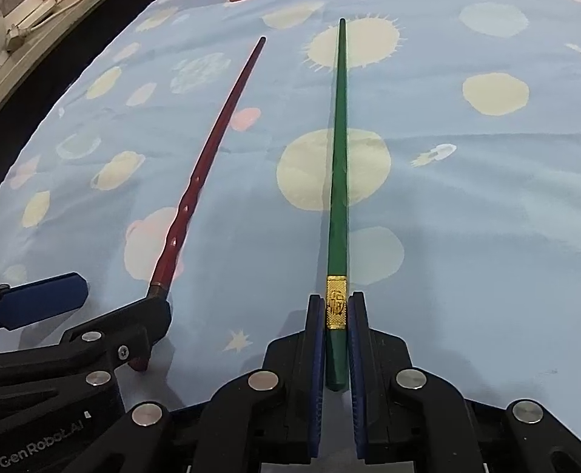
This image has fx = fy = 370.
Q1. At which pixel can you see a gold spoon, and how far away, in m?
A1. no gold spoon visible

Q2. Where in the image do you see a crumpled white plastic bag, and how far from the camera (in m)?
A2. not visible

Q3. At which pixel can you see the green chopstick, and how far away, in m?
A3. column 338, row 170, 0.16 m

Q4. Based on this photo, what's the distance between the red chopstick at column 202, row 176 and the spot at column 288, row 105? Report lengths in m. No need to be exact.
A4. approximately 0.06 m

